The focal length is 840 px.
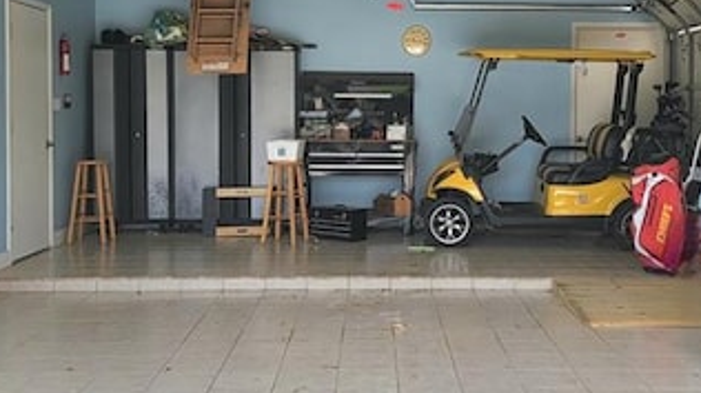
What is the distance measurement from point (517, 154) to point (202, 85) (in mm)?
3267

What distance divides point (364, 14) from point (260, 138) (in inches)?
65.9

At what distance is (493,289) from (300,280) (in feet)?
4.49

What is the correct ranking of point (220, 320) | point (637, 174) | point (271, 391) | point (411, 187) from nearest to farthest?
point (271, 391) → point (220, 320) → point (637, 174) → point (411, 187)

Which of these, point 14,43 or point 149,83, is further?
point 149,83

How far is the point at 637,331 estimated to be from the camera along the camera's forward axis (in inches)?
190

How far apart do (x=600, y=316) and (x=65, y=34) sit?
210 inches

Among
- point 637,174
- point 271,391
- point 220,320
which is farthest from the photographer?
point 637,174

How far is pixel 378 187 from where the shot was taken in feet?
28.5

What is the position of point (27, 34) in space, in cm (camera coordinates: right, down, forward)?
(-263, -133, 689)

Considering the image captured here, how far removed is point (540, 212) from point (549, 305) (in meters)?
2.07

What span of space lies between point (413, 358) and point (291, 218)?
11.9 ft

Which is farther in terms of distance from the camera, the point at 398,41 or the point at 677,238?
the point at 398,41

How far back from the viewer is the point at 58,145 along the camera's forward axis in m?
7.69

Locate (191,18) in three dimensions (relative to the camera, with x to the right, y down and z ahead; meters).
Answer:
(-1.45, -1.62, 7.64)

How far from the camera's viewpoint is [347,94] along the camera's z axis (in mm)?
8509

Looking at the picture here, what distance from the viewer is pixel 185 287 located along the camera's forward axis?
609cm

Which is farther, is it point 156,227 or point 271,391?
point 156,227

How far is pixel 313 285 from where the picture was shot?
608cm

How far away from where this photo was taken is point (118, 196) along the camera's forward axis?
8312 mm

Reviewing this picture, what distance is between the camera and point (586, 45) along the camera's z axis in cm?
856

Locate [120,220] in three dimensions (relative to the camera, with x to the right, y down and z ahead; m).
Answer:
(-2.23, 0.23, 8.36)

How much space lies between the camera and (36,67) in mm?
7087
